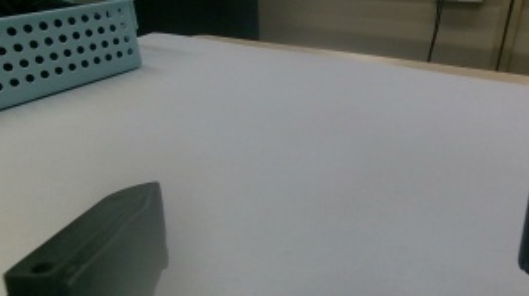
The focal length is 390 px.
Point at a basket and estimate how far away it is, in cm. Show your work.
Location: (31, 54)
Edges: (19, 14), (42, 96)
Span in pixels = sqrt((42 - 19)^2 + (96 - 14)^2) = 85 px
Physical span ≈ 8.0 cm
Distance = focal length * physical span / span in pixels = 390 * 8.0 / 85 = 36.7 cm
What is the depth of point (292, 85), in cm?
41.7
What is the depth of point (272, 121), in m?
0.339
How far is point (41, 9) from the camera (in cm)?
46.1
